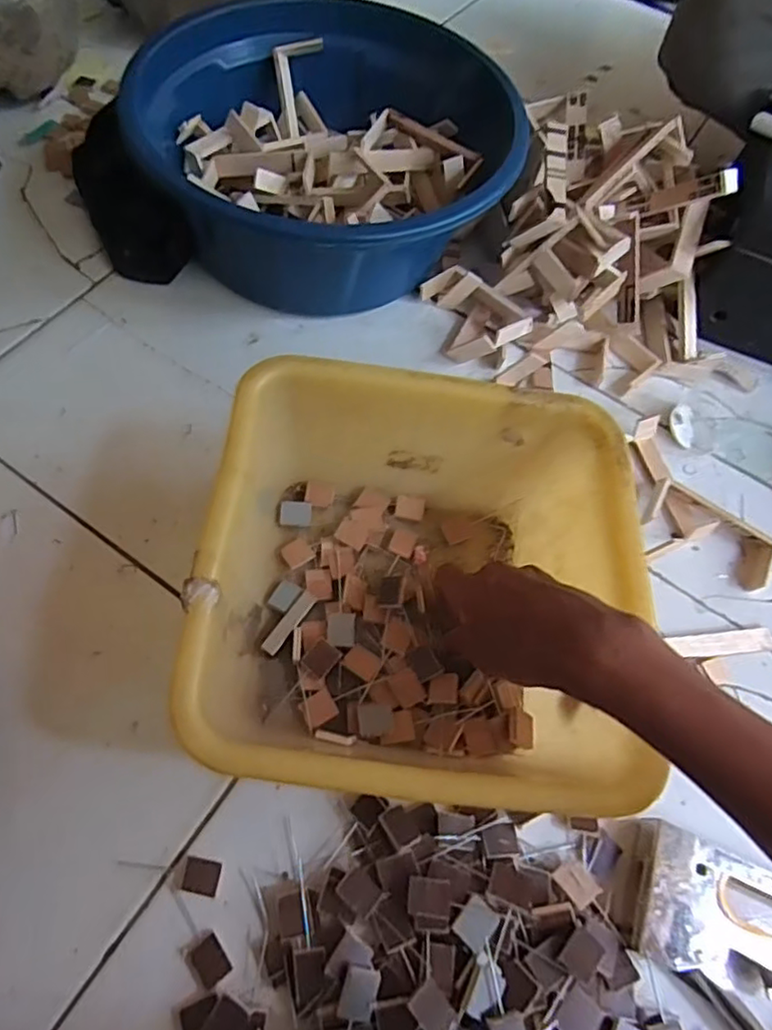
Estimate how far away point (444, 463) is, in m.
0.367
